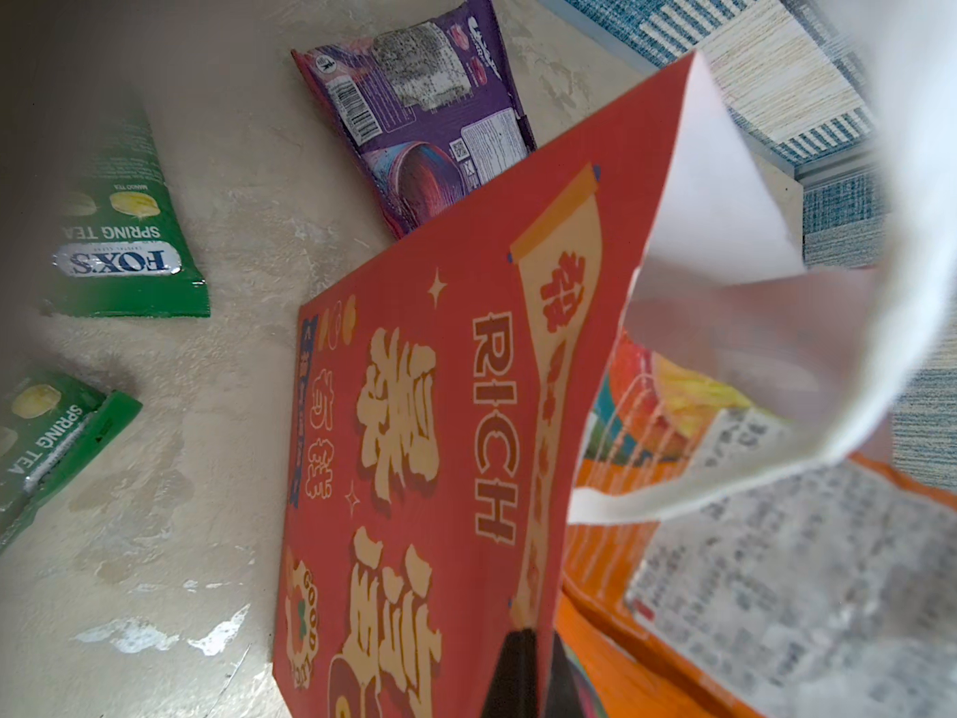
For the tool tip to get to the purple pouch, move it 7.4 centimeters left, 12.0 centimeters up and 29.5 centimeters forward.
